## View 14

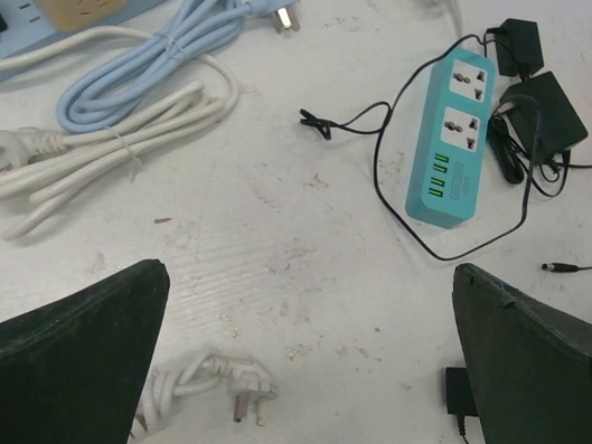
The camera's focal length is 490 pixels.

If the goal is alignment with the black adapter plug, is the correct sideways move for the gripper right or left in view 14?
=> right
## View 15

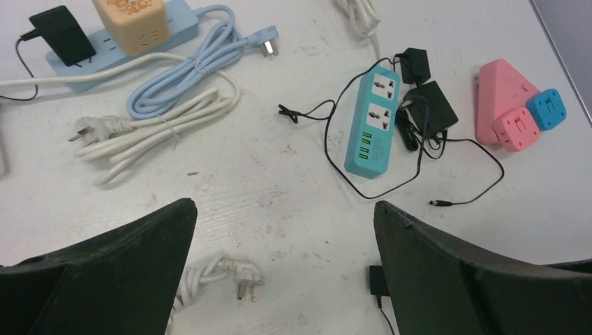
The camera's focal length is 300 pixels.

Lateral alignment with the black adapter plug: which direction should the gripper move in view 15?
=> right
